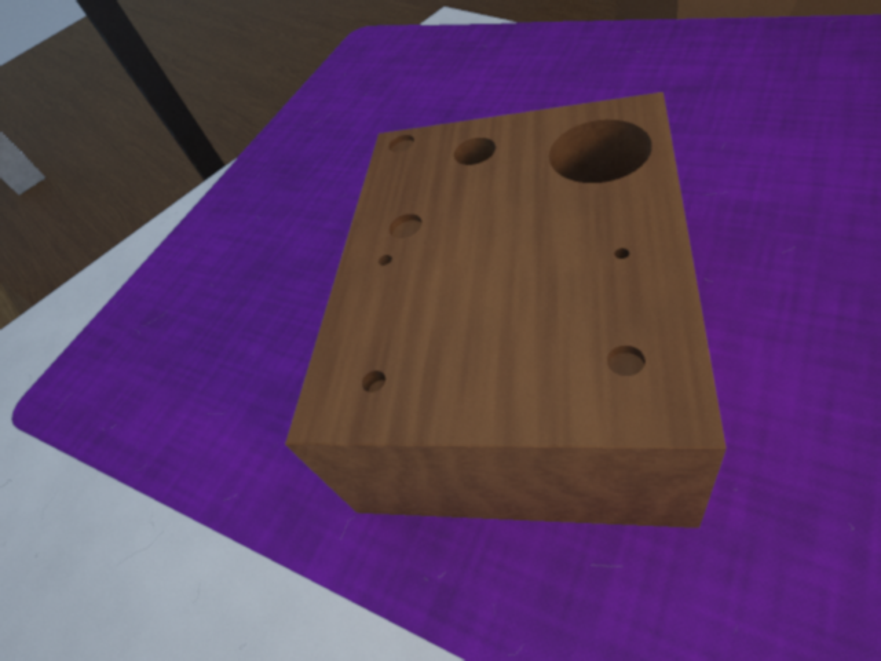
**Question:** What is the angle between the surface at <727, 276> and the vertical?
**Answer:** Approx. 90°

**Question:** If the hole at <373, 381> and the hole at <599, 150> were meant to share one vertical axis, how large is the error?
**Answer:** Approx. 0.138 m

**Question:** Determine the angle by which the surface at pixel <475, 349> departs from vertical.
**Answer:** Approx. 90°

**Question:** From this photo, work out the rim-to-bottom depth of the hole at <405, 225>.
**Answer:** Approx. 0.004 m

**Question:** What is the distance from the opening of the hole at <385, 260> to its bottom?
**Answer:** Approx. 0.005 m

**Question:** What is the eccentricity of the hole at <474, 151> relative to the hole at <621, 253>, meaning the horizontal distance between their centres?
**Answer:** Approx. 0.093 m

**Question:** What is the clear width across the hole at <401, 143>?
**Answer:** Approx. 0.013 m

